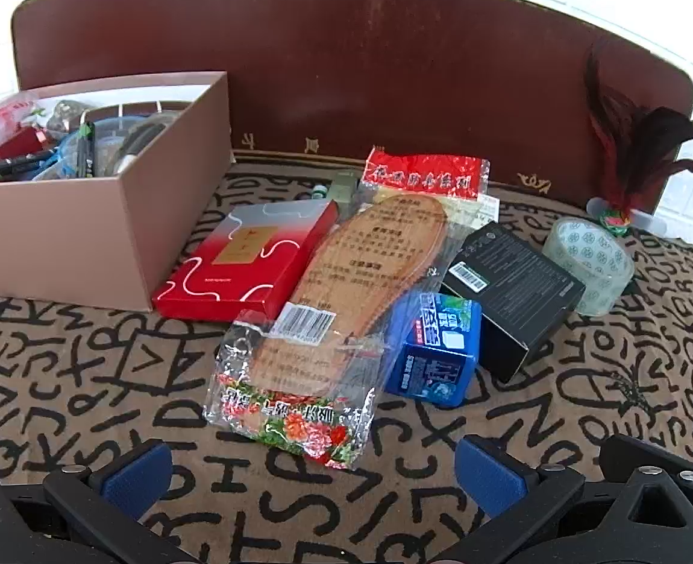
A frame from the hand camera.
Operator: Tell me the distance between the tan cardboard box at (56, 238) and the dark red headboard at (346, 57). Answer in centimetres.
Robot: around 32.9 centimetres
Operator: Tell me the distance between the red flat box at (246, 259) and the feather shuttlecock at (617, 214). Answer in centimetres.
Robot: around 43.1 centimetres
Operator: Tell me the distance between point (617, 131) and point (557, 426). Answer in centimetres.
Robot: around 35.1 centimetres
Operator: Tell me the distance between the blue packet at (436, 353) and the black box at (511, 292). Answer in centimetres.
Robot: around 9.1 centimetres
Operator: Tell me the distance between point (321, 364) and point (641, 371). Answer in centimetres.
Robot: around 27.9 centimetres
